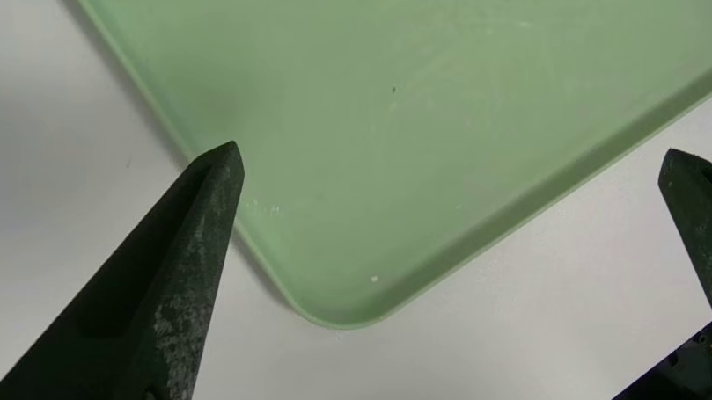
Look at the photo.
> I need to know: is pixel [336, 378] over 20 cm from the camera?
yes
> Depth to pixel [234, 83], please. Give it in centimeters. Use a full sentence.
Looking through the camera, pixel [234, 83] is about 23.7 cm away.
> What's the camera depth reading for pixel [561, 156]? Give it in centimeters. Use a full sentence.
The range from the camera to pixel [561, 156] is 28.2 cm.
